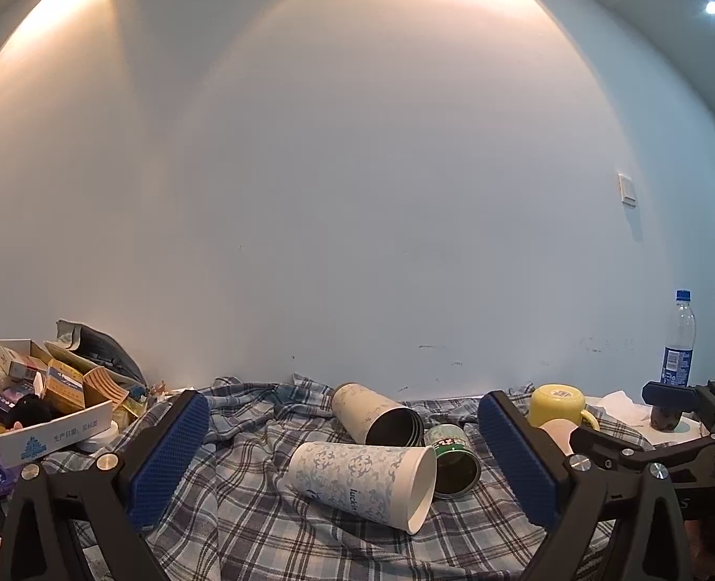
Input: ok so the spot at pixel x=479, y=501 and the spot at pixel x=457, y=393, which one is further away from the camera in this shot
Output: The spot at pixel x=457, y=393
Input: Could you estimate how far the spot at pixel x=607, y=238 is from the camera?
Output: About 687 mm
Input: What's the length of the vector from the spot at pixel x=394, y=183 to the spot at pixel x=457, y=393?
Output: About 444 mm
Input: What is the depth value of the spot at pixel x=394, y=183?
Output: About 597 mm
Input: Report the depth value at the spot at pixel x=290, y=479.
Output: About 287 mm
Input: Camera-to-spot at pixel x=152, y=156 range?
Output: About 522 mm
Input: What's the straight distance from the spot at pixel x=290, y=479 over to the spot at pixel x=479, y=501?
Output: About 206 mm
